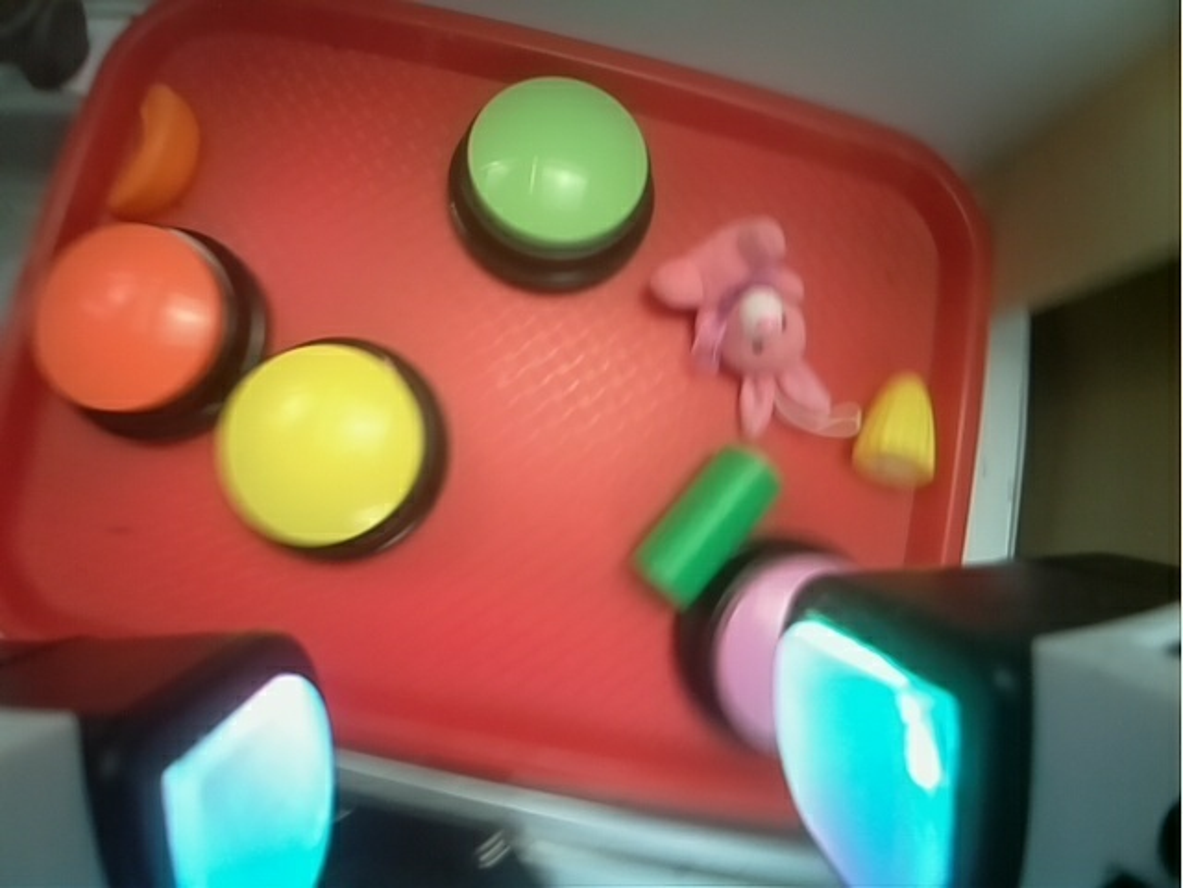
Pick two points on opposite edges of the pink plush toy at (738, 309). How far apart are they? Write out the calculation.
Real size ≈ 8.6 cm
Edge pixels: (707, 238), (788, 423)
Size in pixels = sqrt((788 - 707)^2 + (423 - 238)^2) = 202 px
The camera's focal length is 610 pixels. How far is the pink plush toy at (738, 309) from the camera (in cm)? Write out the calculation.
Distance = focal length * real size / size in pixels = 610 * 8.6 / 202 = 26.0 cm
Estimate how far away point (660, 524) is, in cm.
24.4
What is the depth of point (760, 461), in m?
0.235
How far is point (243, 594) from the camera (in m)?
0.238
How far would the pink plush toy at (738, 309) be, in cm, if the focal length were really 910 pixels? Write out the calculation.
Distance = focal length * real size / size in pixels = 910 * 8.6 / 202 = 38.7 cm
